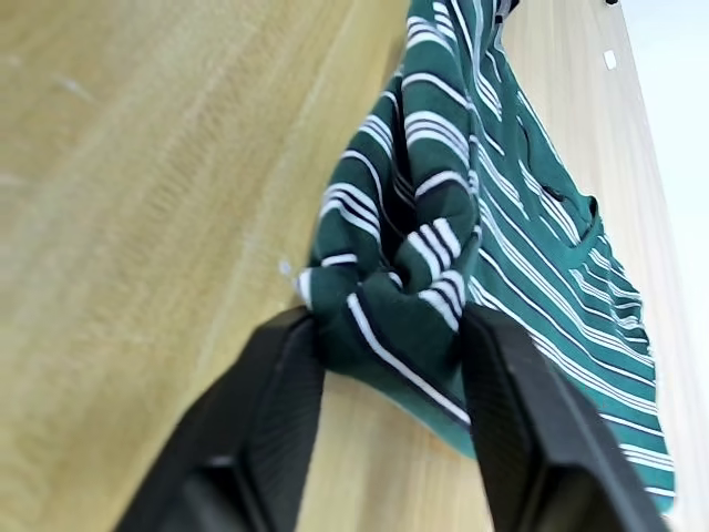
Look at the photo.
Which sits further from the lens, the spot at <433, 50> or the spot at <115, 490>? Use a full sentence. Depth comparison of the spot at <115, 490> and the spot at <433, 50>: the farther is the spot at <433, 50>.
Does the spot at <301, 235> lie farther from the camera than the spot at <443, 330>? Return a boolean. True
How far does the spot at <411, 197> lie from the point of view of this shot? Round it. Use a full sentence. The distance between the lens and the spot at <411, 197> is 0.12 m.
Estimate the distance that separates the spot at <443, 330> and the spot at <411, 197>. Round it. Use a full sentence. The vector from the spot at <443, 330> to the spot at <411, 197> has a length of 0.06 m.
